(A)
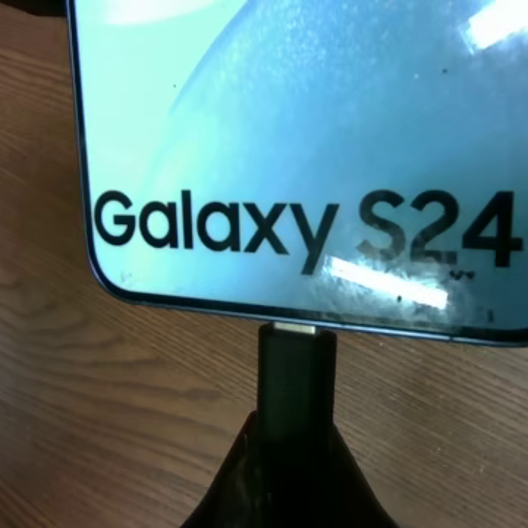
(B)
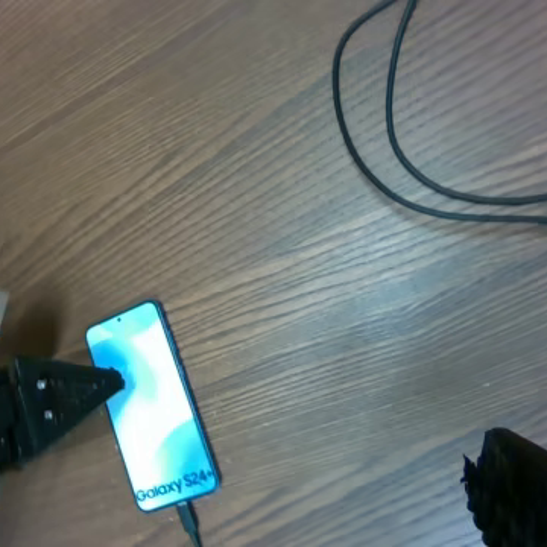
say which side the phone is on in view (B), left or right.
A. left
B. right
A
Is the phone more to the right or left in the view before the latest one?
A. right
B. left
A
